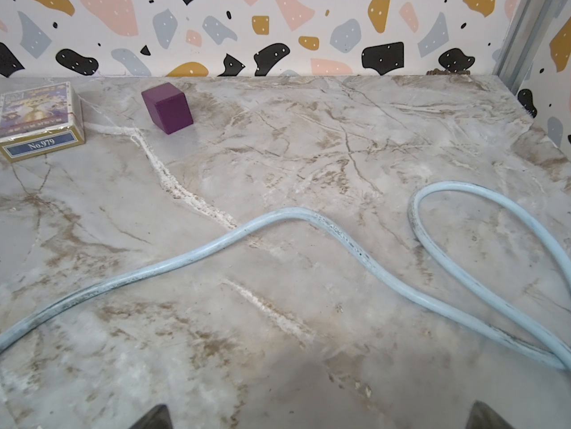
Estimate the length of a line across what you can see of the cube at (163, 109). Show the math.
True span ≈ 3.7 cm
Edges: (150, 115), (186, 99)
Span in pixels = √((186 − 150)² + (115 − 99)²) = 39 px
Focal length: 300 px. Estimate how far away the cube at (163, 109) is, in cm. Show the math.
Distance from the camera = focal length × true span / span in pixels = 300 × 3.7 / 39 = 28.5 cm
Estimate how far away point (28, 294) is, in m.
0.18
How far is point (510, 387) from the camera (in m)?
0.16
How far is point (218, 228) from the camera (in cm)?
21.9
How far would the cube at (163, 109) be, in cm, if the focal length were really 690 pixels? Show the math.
Distance from the camera = focal length × true span / span in pixels = 690 × 3.7 / 39 = 65.5 cm
